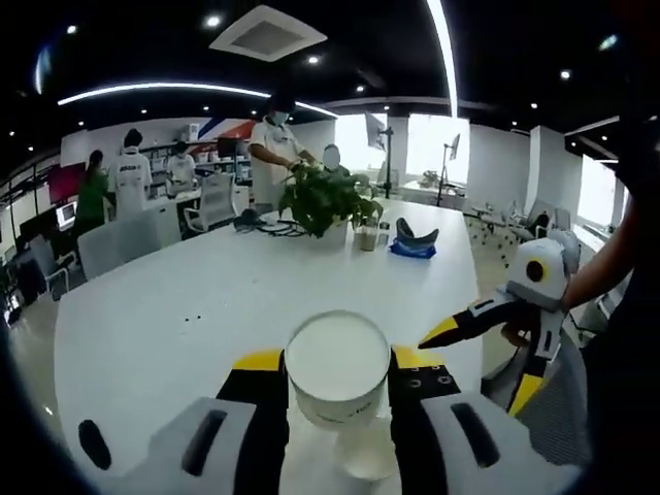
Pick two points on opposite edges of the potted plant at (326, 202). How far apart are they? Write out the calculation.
Physical span: about 36.4 cm
Endpoints: (285, 190), (378, 217)
Apparent span = sqrt((378 - 285)^2 + (217 - 190)^2) = 97 px
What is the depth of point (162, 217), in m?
1.979
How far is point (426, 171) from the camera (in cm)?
399.8
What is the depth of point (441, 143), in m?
4.669
